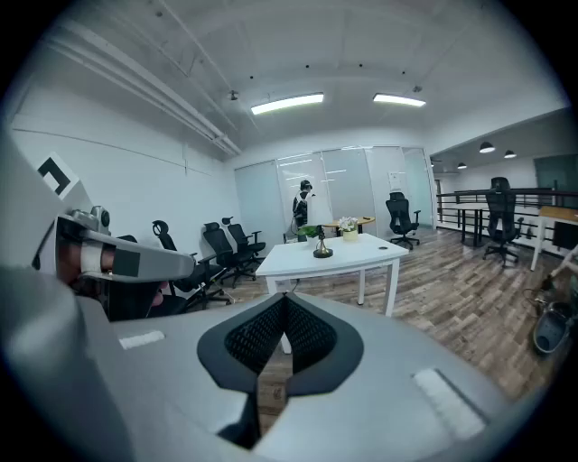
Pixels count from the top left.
Please report the distance between the lens and point (345, 208). -> ~2.80 m
What is the distance between the camera and point (314, 141)? -> ~2.68 m
Where along the depth axis is point (376, 195), counting from the camera? -> ~2.68 m
What's the distance from my viewpoint to point (321, 170)? -> ~2.76 m
How much distance separates the camera from point (296, 246)? -> ~1.10 m
What's the depth to point (396, 122)? -> ~2.30 m
Camera-to-point (263, 131) range? -> ~2.76 m
